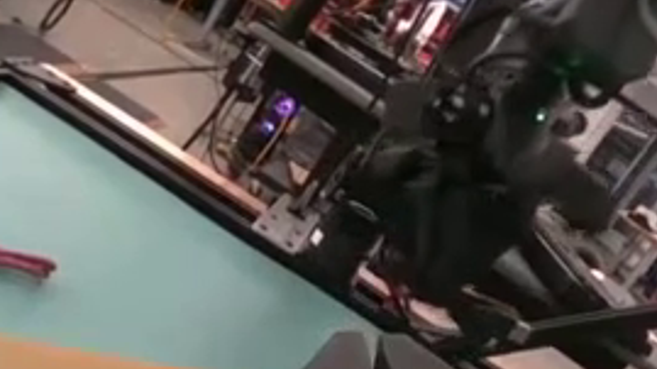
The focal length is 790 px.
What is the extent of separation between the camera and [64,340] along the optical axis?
1.656 ft

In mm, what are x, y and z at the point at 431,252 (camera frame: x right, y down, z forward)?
(66, 45, 519)

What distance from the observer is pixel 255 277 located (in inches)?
32.38

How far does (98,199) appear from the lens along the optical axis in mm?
769

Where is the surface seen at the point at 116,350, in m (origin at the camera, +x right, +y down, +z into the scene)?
(-0.145, 0.113, 0.529)

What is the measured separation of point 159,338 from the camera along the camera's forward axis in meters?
0.584

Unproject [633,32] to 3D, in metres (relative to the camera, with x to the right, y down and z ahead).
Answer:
(0.181, -0.089, 0.480)

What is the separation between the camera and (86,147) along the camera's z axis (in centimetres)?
88.1

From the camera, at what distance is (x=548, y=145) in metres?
0.513

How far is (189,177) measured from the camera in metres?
0.936

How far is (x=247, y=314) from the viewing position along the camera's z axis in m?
0.722

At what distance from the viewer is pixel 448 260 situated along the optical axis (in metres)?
0.516

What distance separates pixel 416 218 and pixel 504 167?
0.066 metres

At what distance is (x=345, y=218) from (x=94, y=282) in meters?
0.296

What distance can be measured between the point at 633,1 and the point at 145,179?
0.579 metres
